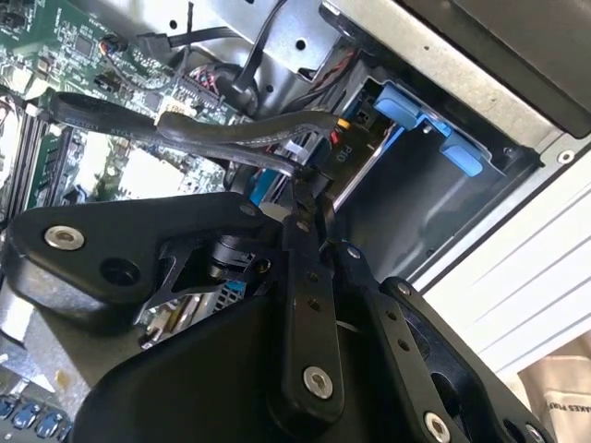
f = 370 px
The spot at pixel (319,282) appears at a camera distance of 9 cm.
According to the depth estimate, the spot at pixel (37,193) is 31 cm from the camera.
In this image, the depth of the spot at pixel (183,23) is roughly 26 cm.
